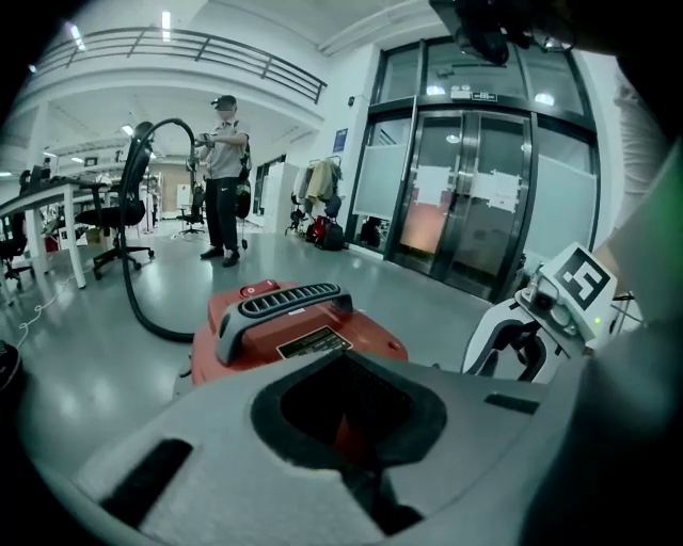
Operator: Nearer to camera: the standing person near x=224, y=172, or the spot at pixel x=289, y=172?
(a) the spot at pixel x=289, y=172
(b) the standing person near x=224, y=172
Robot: b
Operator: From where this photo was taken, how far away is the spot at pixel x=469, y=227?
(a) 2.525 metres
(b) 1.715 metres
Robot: b
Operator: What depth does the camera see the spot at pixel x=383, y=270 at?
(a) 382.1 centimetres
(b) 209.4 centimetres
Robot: b
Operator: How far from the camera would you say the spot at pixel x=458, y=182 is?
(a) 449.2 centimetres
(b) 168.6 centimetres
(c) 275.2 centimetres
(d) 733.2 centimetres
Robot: b
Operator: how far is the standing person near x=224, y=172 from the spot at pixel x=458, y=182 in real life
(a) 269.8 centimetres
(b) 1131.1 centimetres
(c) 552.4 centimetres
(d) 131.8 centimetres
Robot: a
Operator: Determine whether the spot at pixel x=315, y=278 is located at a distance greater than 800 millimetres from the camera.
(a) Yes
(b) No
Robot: a
